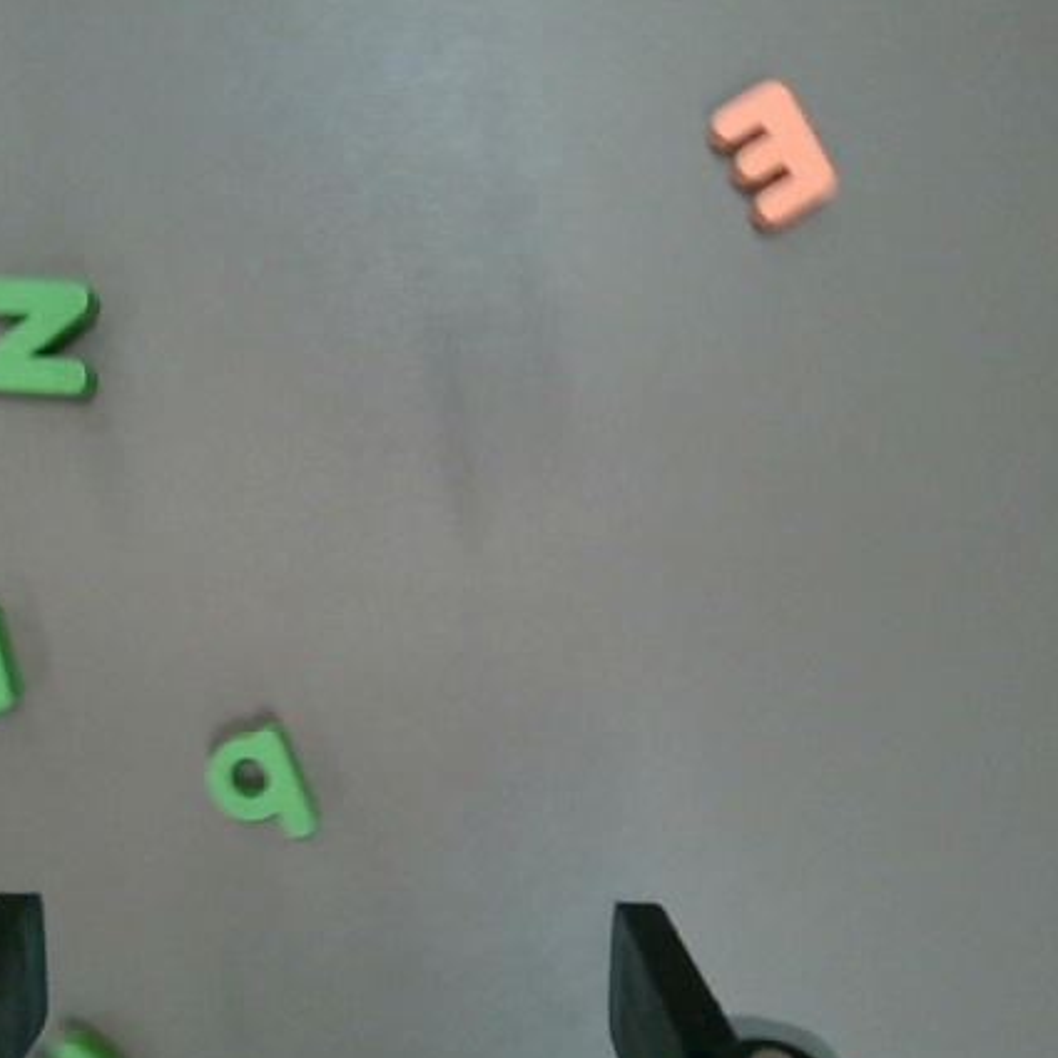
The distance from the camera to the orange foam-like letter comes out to ten inches.
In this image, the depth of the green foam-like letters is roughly eleven inches.
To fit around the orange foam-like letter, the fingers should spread one inch.
